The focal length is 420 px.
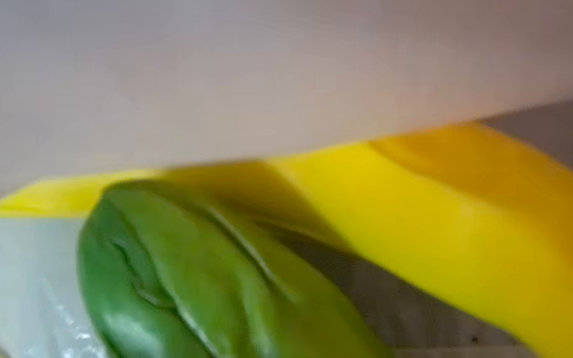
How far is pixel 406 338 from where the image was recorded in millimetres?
105

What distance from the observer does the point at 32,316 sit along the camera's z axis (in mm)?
123

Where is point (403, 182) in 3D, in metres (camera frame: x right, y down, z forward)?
(0.022, 0.001, 0.076)

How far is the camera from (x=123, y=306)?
8.4 cm

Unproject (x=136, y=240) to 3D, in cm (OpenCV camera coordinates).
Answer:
(-3.1, 1.2, 8.8)

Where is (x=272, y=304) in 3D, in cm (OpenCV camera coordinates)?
(-0.3, 2.4, 8.2)

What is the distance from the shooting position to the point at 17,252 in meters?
0.12

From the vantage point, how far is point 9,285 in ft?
0.41

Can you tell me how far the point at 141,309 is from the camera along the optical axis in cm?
8.3

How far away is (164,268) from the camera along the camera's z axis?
0.279 ft

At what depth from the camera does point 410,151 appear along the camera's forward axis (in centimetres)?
7.8

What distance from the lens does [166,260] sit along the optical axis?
85 mm
